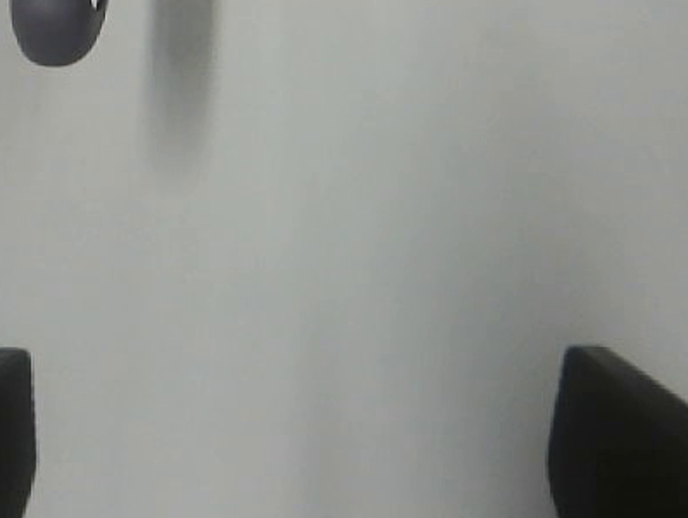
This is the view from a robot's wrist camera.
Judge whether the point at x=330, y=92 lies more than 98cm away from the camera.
nope
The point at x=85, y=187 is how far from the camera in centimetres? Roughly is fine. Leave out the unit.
37
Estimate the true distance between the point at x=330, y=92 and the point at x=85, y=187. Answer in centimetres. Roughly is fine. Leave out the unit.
12
